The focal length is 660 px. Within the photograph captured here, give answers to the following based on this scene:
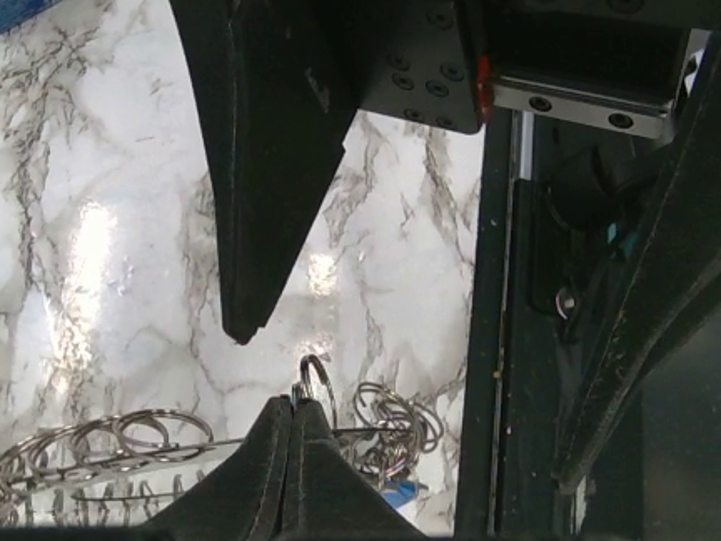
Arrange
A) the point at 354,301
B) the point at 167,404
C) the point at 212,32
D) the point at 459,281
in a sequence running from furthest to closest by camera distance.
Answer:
the point at 459,281
the point at 354,301
the point at 167,404
the point at 212,32

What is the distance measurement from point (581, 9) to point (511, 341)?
0.396 m

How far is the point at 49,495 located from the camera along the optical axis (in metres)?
0.358

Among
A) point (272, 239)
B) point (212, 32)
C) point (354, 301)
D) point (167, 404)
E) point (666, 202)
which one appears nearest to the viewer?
point (666, 202)

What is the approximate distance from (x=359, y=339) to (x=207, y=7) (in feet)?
1.104

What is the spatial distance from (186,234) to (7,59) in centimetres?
16.2

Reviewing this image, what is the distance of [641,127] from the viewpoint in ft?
0.540

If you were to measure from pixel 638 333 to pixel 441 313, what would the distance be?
1.214 feet

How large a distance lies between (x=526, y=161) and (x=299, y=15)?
43.5 centimetres

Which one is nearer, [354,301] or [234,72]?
[234,72]

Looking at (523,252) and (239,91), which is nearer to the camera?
(239,91)

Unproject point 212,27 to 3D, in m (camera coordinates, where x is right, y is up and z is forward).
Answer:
(-0.032, 0.052, 0.142)

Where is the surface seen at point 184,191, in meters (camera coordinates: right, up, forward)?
(-0.120, 0.053, 0.444)

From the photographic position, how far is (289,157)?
16.9 cm

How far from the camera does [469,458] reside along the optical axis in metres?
0.468

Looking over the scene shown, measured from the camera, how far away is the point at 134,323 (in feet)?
1.328

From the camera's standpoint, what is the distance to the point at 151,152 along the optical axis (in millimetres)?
443

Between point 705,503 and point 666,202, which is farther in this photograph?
point 705,503

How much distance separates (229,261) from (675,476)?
1.598 ft

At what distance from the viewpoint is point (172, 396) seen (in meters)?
0.400

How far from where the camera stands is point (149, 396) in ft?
1.295

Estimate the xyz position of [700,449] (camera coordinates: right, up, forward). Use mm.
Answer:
(279, -148, 538)

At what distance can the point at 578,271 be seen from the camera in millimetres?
533
